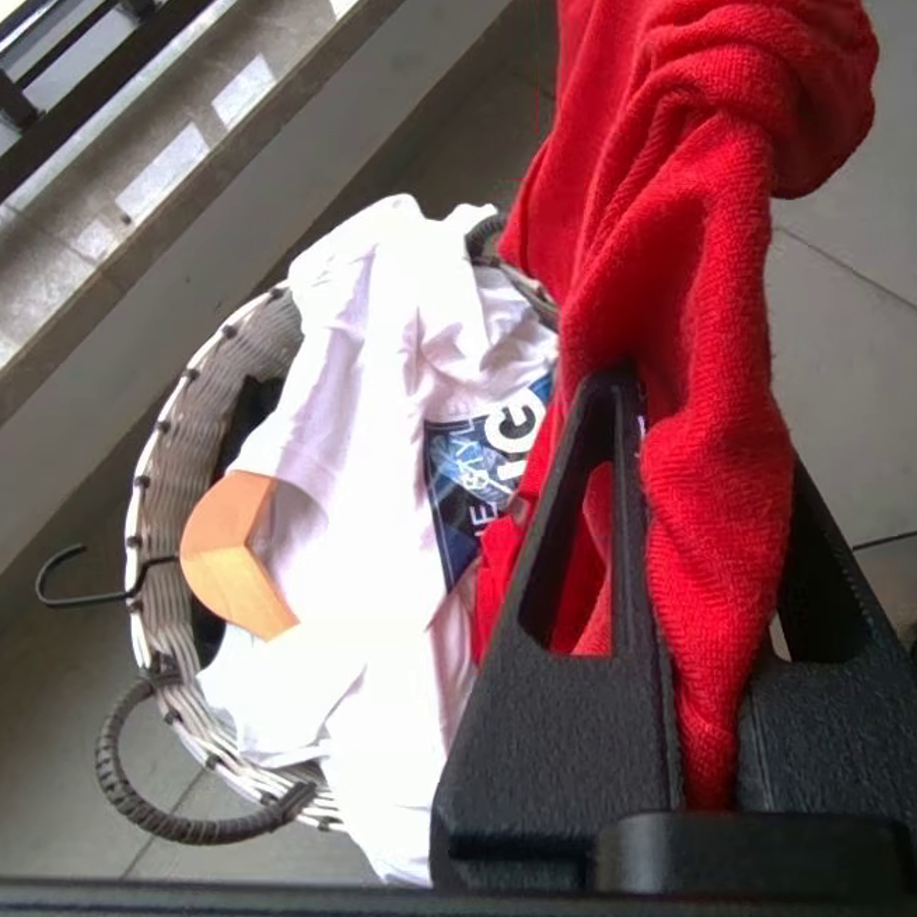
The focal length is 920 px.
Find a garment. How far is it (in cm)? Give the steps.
Position in the image: (394, 438)
Endpoints: (307, 759), (442, 220)
Size in the image = sqrt((442 - 307)^2 + (759 - 220)^2) = 556 px
True size: about 36.6 cm
Distance from the camera = focal length * true size / size in the image = 920 * 36.6 / 556 = 60.6 cm
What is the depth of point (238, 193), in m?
0.808
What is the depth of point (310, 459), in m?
0.618
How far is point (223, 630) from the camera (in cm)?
61.6
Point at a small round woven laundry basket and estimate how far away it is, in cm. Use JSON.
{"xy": [251, 352], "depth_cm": 65.5}
